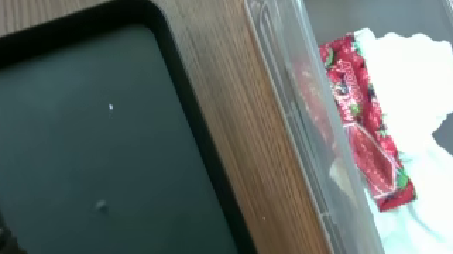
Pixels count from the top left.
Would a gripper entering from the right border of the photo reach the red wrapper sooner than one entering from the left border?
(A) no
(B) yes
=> B
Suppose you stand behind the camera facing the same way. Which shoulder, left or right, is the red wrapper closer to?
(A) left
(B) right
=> B
